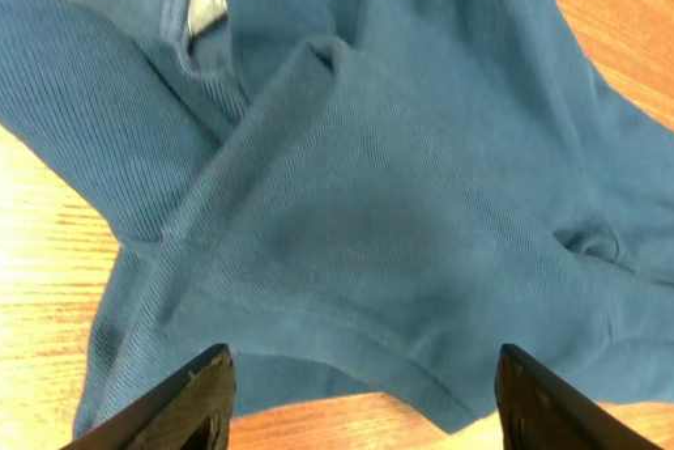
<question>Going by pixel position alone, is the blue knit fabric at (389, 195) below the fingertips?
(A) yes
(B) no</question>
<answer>(B) no</answer>
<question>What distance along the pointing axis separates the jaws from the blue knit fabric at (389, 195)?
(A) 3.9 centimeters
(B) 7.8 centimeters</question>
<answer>(B) 7.8 centimeters</answer>
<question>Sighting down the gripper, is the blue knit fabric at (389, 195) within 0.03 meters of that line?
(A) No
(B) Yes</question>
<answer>(B) Yes</answer>
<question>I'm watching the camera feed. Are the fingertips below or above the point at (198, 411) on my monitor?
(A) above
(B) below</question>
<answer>(A) above</answer>
